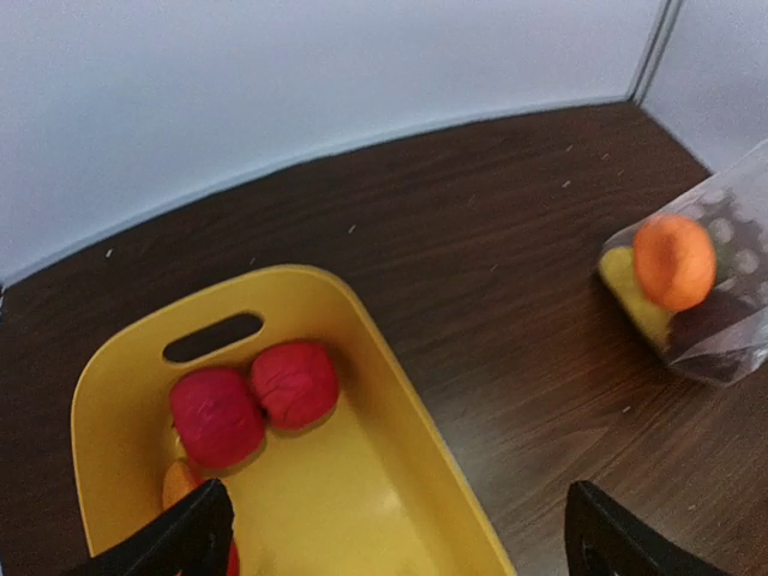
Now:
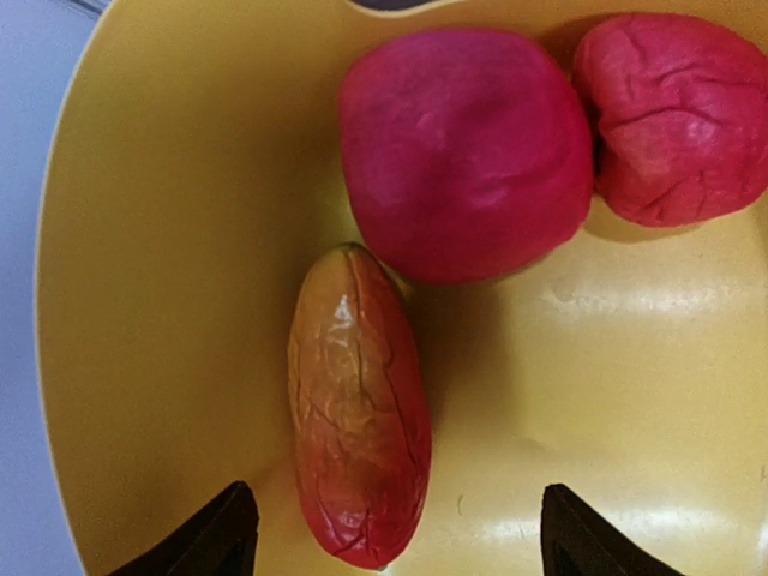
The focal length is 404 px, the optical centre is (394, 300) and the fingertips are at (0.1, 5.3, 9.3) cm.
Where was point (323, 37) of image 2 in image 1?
[158, 375]
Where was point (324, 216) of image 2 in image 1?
[165, 449]
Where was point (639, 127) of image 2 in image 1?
[268, 397]
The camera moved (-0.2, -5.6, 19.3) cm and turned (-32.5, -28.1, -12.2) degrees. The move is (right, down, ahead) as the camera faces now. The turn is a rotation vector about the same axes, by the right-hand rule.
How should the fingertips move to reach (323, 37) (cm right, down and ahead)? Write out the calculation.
In image 1: (158, 375)
Lens distortion: too large to triangulate
Estimated depth ~ 10.2 cm
Right of the camera ~ -2.1 cm
Down from the camera ~ -7.8 cm
From the fingertips = (right, down, depth) - fingertips = (-2.1, -7.8, 10.2) - (0.1, 5.3, 9.3) = (-2.2, -13.1, 0.9) cm
Between the fingers? no
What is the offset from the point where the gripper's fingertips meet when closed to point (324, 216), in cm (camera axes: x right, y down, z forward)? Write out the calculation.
In image 1: (165, 449)
Lens distortion: too large to triangulate
Estimated depth ~ 15.1 cm
Right of the camera = (x - centre x) * depth / focal length = (324 - 394) * 15.1 / 404 = -2.6 cm
Down from the camera = (y - centre y) * depth / focal length = (216 - 300) * 15.1 / 404 = -3.1 cm
From the fingertips = (right, down, depth) - fingertips = (-2.6, -3.1, 15.1) - (0.1, 5.3, 9.3) = (-2.7, -8.4, 5.8) cm
Between the fingers? no
